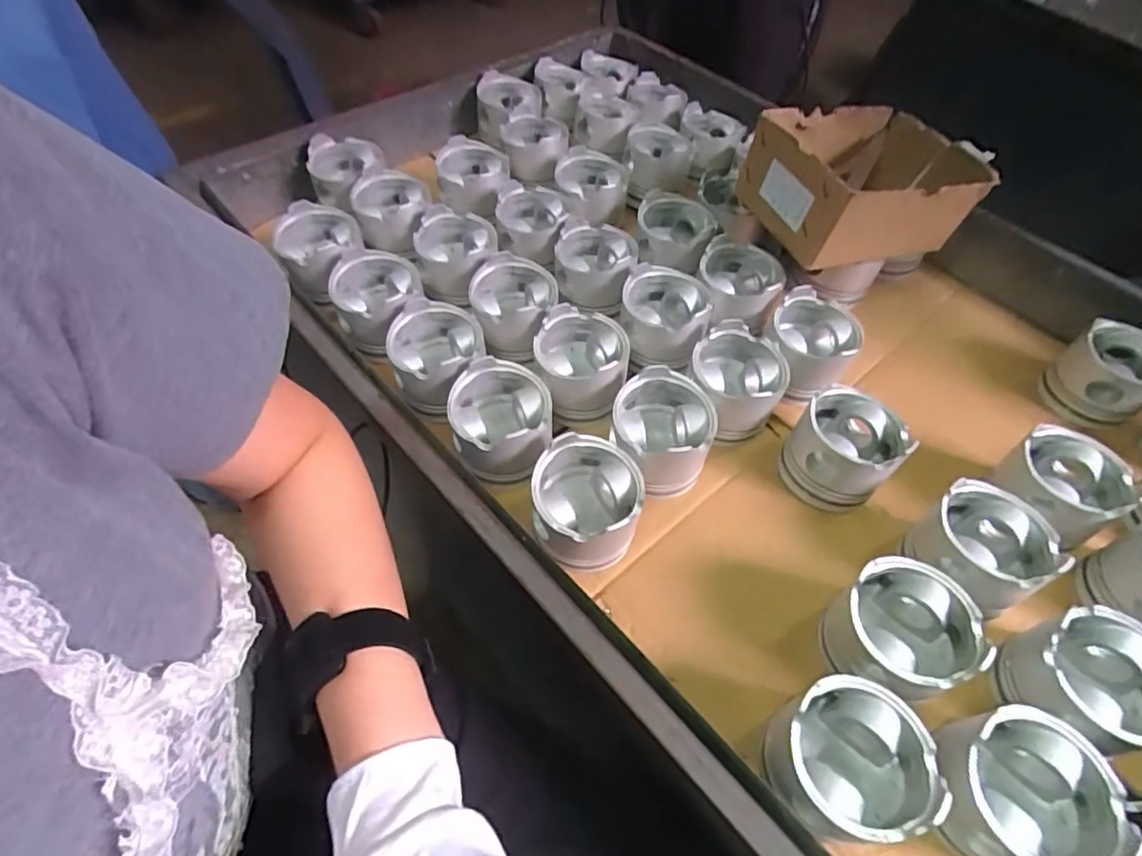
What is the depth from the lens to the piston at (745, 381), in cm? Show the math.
Edge pixels: (711, 328), (754, 435)
Physical span across the view ≈ 11.5 cm
Span in pixels = sqrt((754 - 711)^2 + (435 - 328)^2) = 115 px
Focal length ≈ 600 px
Distance = focal length * physical span / span in pixels = 600 * 11.5 / 115 = 60.0 cm
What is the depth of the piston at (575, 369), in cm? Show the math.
Edge pixels: (567, 303), (567, 420)
Physical span across the view ≈ 11.7 cm
Span in pixels = 420 - 303 = 117 px
Distance = focal length * physical span / span in pixels = 600 * 11.7 / 117 = 60.0 cm
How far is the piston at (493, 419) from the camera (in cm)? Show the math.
Edge pixels: (493, 357), (493, 483)
Physical span across the view ≈ 11.5 cm
Span in pixels = 483 - 357 = 126 px
Distance = focal length * physical span / span in pixels = 600 * 11.5 / 126 = 54.8 cm
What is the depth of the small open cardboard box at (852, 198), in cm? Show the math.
Edge pixels: (736, 189), (999, 183)
Physical span across the view ≈ 29.1 cm
Span in pixels = sqrt((999 - 736)^2 + (189 - 183)^2) = 263 px
Distance = focal length * physical span / span in pixels = 600 * 29.1 / 263 = 66.4 cm
